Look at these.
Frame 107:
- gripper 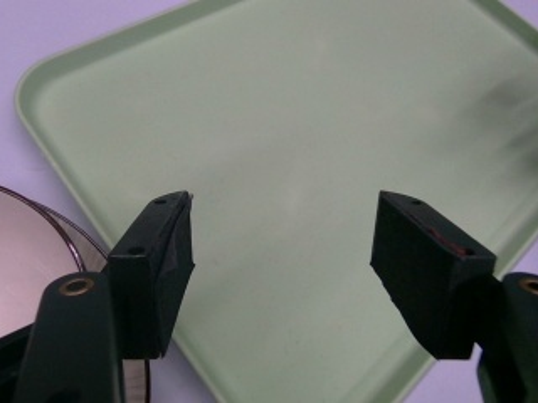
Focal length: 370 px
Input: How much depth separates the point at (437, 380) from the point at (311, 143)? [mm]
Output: 46
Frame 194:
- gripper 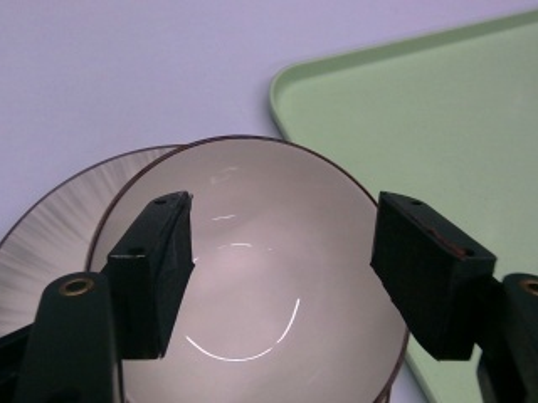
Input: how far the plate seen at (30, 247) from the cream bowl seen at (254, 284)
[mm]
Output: 108
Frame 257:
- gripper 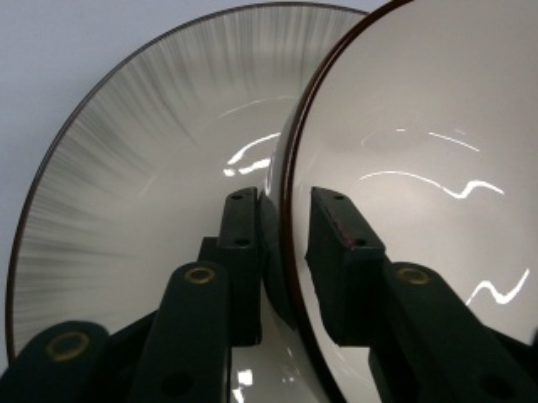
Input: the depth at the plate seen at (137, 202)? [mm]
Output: 120
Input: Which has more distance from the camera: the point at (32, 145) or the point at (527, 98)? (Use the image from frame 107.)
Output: point at (527, 98)
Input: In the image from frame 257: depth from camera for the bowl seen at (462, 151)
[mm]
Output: 137
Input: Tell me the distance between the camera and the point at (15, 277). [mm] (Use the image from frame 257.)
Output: 88
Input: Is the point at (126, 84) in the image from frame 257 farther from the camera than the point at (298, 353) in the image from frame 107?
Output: No
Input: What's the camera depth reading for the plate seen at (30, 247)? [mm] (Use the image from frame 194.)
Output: 162
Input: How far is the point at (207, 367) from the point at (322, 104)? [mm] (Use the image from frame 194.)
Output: 185
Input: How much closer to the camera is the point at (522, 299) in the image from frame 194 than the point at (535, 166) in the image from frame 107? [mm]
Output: 206
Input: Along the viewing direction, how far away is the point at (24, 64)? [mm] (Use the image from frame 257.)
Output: 129
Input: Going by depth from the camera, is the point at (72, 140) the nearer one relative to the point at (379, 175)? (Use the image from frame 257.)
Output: Yes
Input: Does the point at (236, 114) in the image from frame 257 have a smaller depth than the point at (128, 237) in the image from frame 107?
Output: No
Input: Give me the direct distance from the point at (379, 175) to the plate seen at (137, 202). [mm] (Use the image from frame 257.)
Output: 82
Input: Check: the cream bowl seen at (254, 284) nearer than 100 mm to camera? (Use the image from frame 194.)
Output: No
